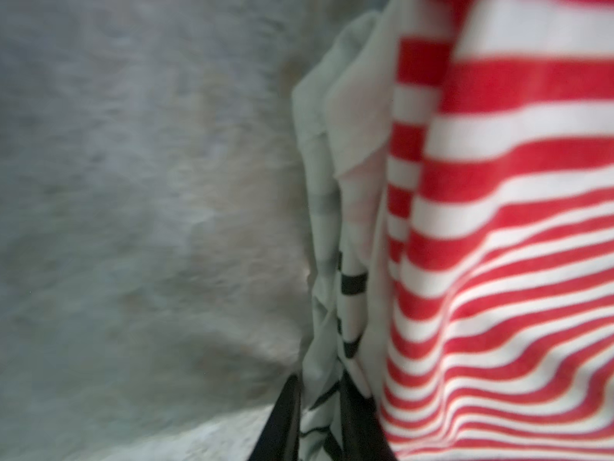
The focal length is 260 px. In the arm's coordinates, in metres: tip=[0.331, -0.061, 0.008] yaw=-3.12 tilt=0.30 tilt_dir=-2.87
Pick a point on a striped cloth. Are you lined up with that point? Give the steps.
Striped cloth: pixel (539, 340)
Going straight down, the gripper lands at: (319, 385)
Gap right in the picture: about 0.068 m
Gap up in the picture: about 0.022 m
Picture right, in the arm's axes = (cos(yaw), sin(yaw)) = (cos(-3.12), sin(-3.12)) = (-1.000, -0.022)
Picture up, in the arm's axes = (-sin(yaw), cos(yaw)) = (0.022, -1.000)
Move = gap right * picture right + gap up * picture up = 0.068 * (-1.000, -0.022) + 0.022 * (0.022, -1.000) = (-0.068, -0.023) m
Goal = tip + move = (0.331, -0.061) + (-0.068, -0.023) = (0.263, -0.084) m
Length of the move = sqrt((-0.068)^2 + (-0.023)^2) = 0.072 m
Lined up (within 0.02 m)? 0.072 >= 0.02, so no
